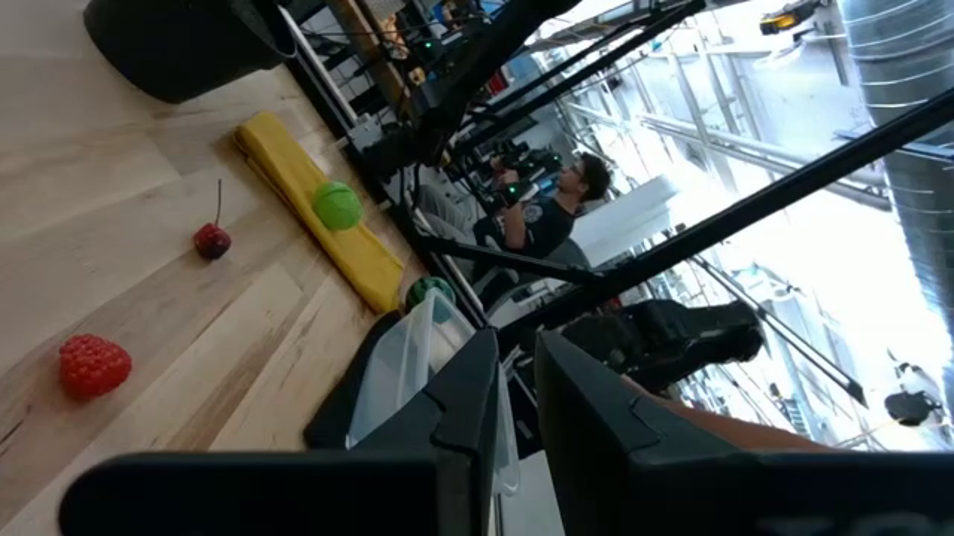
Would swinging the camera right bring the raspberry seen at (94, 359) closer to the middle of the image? no
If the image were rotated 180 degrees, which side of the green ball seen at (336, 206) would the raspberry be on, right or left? right
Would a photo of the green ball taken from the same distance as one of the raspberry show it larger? yes
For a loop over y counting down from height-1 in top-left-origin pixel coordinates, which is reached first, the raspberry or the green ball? the raspberry
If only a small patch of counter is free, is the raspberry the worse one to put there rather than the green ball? no
